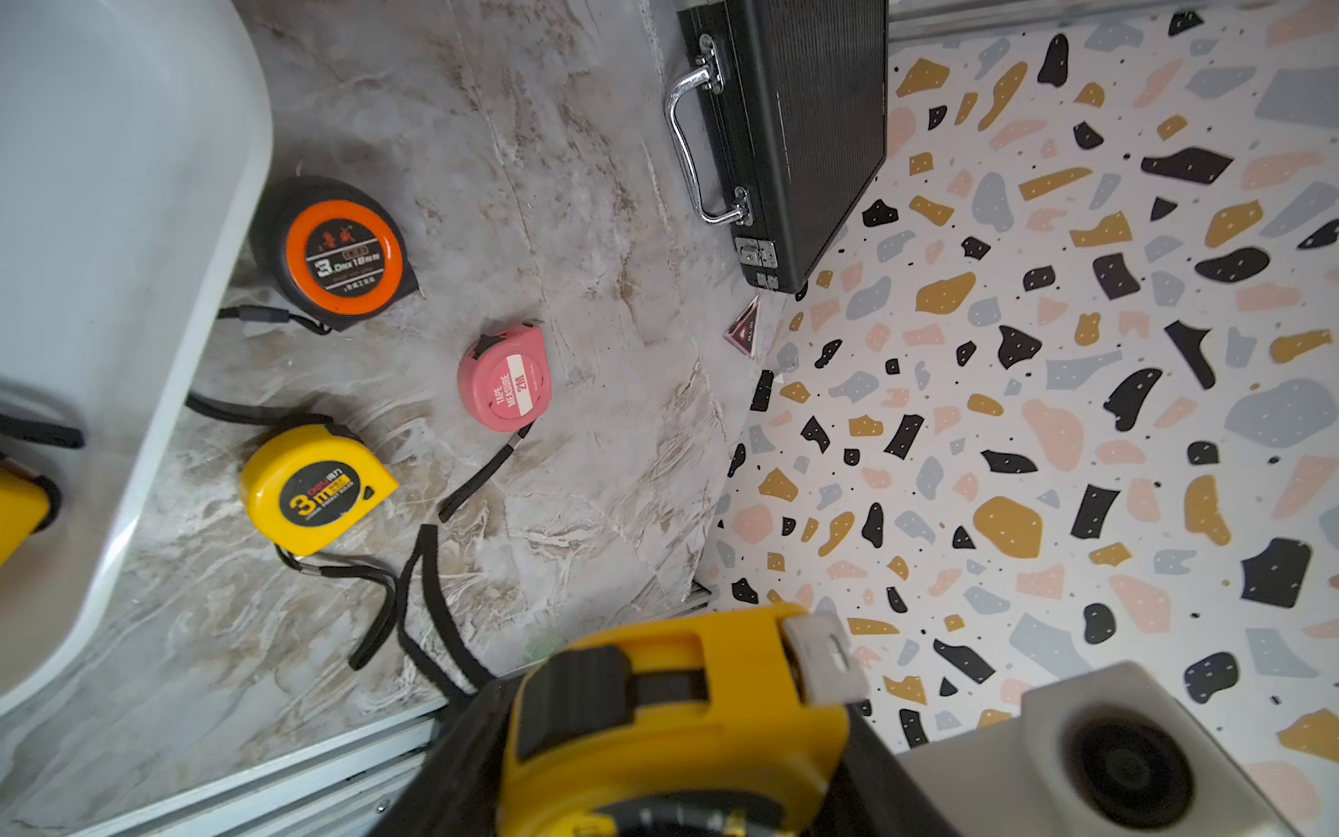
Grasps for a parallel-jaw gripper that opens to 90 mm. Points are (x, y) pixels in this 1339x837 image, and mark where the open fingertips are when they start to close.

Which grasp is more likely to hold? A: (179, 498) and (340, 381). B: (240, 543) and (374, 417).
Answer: B

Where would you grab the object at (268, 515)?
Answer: [[232, 534], [377, 425]]

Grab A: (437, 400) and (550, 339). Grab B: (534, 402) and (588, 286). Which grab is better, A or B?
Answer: A

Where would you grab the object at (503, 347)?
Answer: [[476, 432], [540, 305]]

